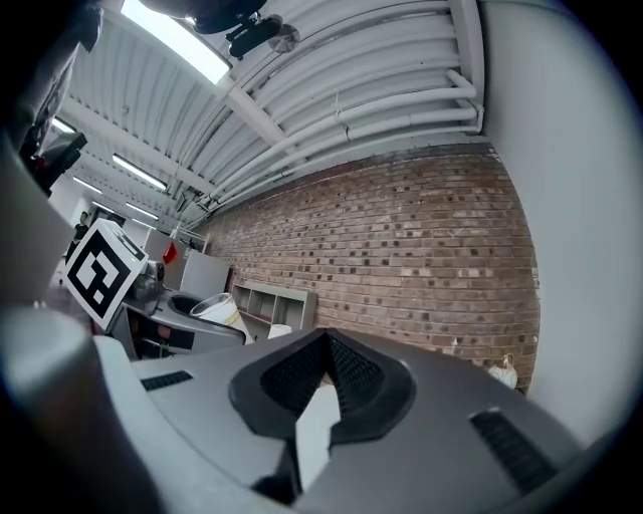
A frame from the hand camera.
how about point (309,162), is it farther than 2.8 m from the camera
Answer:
no
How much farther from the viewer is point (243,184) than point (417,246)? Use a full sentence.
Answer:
Along the depth axis, point (243,184) lies beyond point (417,246) by 0.89 m.
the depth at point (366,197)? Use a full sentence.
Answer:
Point (366,197) is at a depth of 1.09 m.
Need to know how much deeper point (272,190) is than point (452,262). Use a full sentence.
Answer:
The front-to-back separation from point (452,262) back to point (272,190) is 1.11 m.
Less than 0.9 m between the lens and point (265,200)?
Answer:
no
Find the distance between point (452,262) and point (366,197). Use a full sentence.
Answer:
Going straight from point (452,262) to point (366,197) covers 0.73 m.
